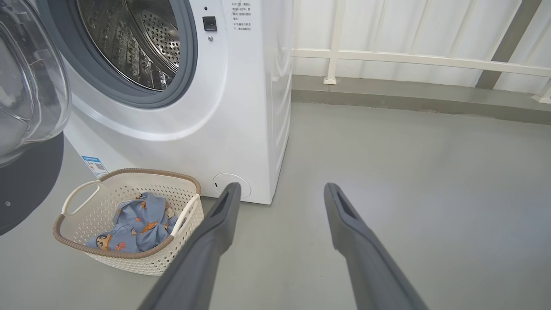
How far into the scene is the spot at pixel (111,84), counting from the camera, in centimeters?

Around 45.8cm

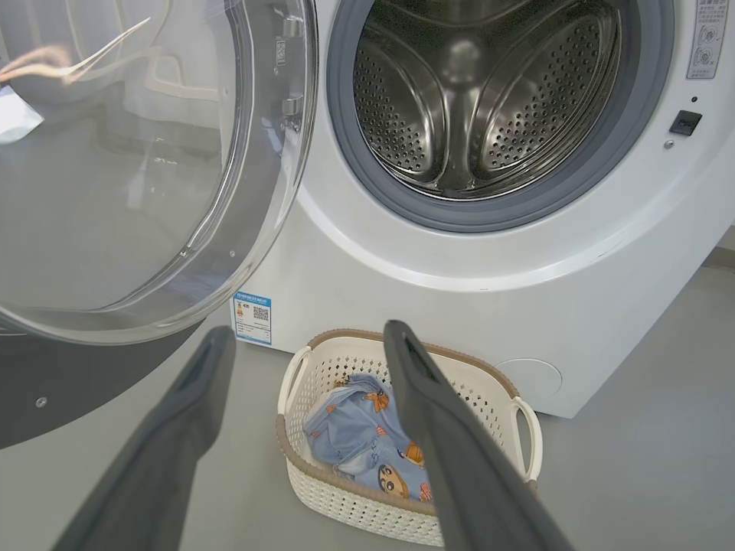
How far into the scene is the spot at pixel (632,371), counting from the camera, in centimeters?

Around 73.9cm

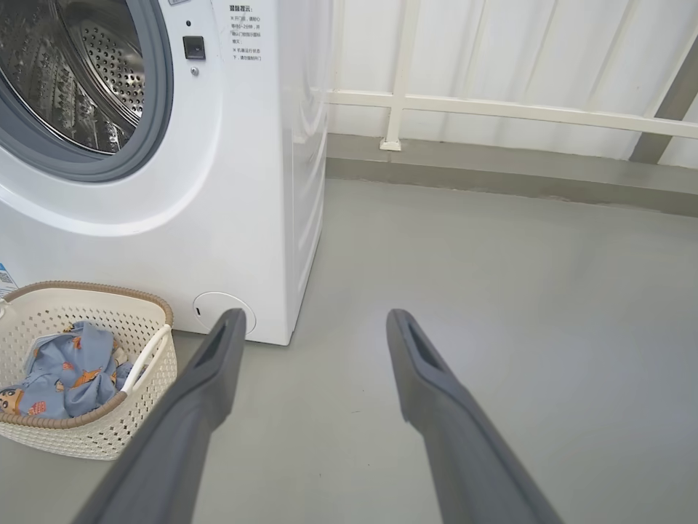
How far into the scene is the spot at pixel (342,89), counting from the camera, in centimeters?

Around 112.4cm

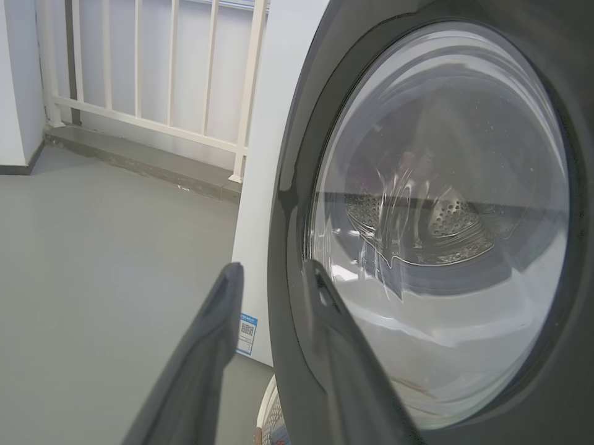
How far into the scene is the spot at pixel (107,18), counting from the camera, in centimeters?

Around 109.0cm

